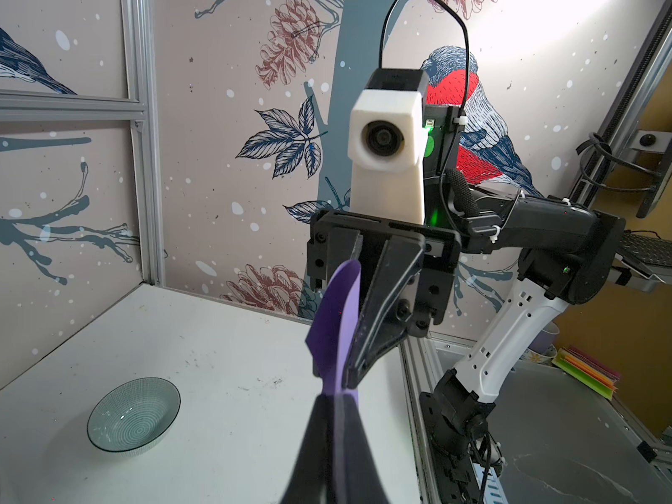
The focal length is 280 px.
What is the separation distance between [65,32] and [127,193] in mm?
326

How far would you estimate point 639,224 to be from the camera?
2.245ft

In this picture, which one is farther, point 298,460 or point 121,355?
point 121,355

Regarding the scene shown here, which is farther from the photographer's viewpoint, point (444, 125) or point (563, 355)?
point (563, 355)

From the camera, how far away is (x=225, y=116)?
2.142 feet

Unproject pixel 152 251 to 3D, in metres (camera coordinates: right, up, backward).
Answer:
(-0.506, 0.002, -0.789)

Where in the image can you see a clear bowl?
(133, 421)

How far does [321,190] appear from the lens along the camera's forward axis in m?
0.703

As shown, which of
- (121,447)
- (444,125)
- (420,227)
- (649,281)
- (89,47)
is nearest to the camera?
(420,227)

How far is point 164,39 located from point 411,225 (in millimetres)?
718

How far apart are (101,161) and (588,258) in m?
0.909

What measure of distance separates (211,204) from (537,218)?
0.703m

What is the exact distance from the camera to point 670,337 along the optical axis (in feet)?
2.699

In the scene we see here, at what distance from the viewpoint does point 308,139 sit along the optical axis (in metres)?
0.658

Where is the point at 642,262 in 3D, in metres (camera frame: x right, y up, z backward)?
(0.567, -0.018, -0.515)

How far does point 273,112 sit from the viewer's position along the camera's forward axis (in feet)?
2.103

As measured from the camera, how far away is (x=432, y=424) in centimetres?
56.4

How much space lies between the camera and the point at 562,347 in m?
0.860

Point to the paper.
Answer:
[337, 332]
